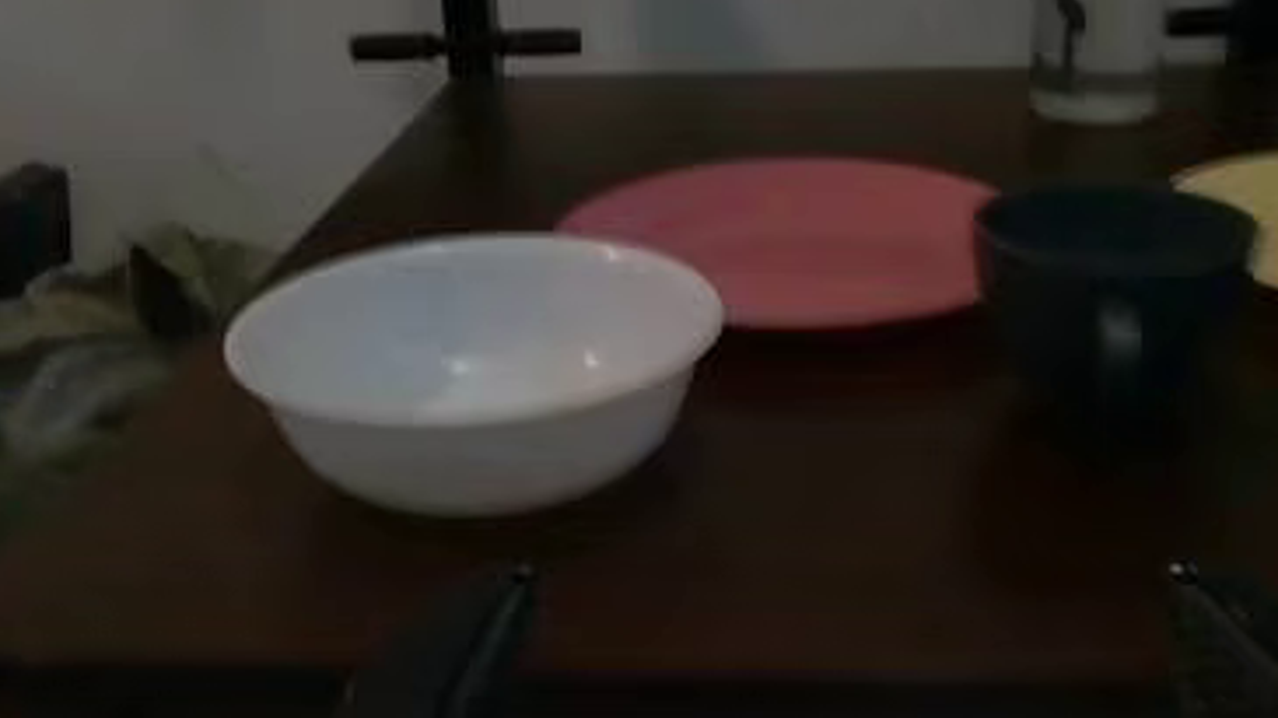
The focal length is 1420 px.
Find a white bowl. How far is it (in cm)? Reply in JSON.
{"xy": [488, 373], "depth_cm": 47.9}
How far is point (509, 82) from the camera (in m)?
0.925
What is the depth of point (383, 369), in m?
0.471
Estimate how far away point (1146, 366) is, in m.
0.403
